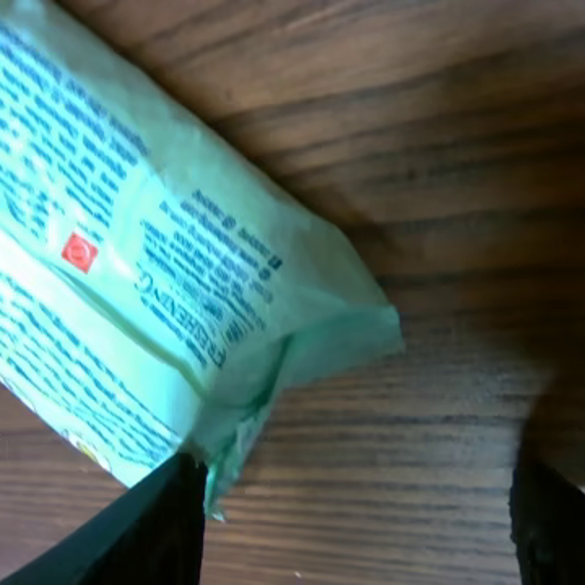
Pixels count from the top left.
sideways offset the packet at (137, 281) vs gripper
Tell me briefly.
My estimate is 40 millimeters left.
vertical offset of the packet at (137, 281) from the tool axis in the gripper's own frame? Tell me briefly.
Go 35 millimeters up.
